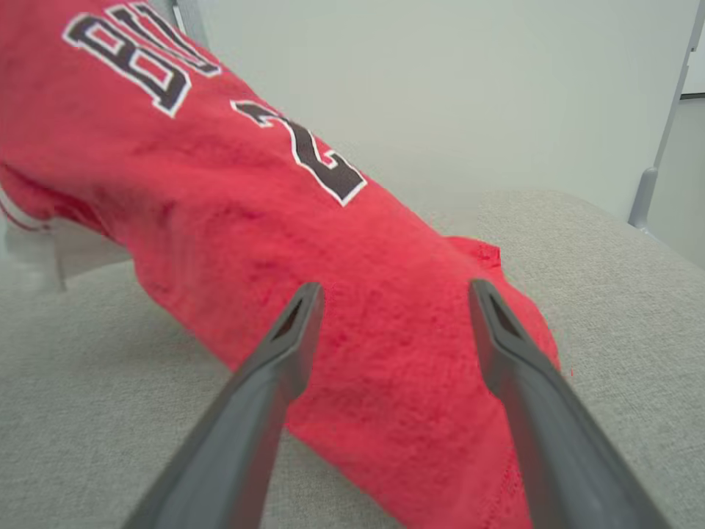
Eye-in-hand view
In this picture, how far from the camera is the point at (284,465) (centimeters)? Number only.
19.8
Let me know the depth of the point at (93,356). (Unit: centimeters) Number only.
28.2
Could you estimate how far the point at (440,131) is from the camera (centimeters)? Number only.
74.9
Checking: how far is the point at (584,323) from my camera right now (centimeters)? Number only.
25.5
